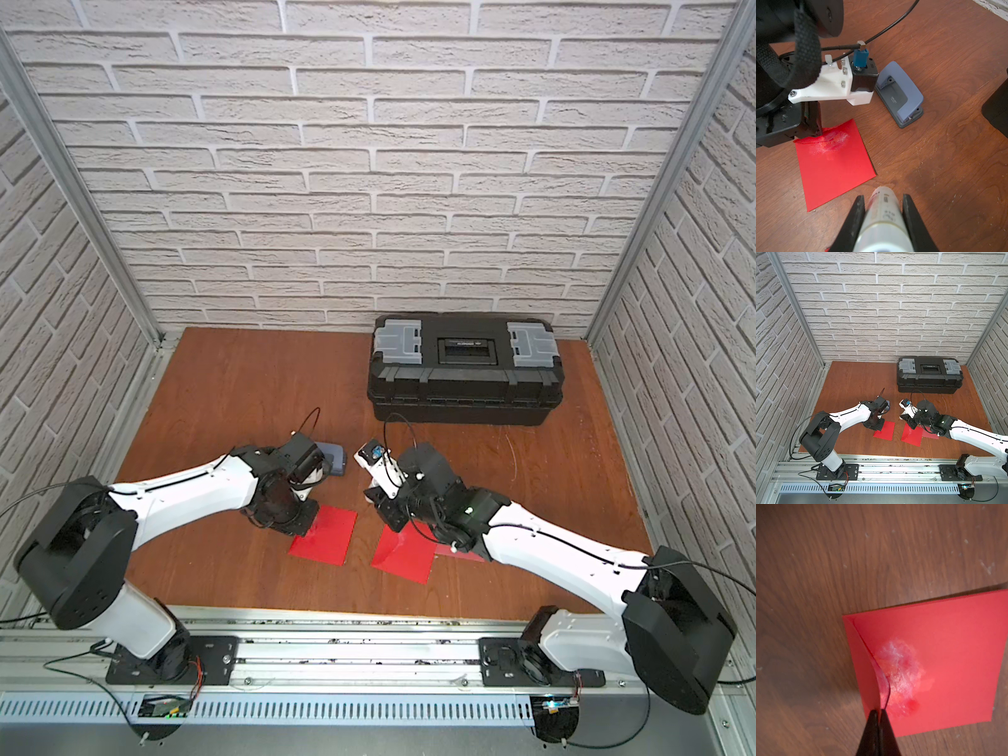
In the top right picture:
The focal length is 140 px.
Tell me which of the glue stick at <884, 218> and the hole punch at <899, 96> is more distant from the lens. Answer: hole punch
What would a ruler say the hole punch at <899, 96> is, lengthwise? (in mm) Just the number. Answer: 109
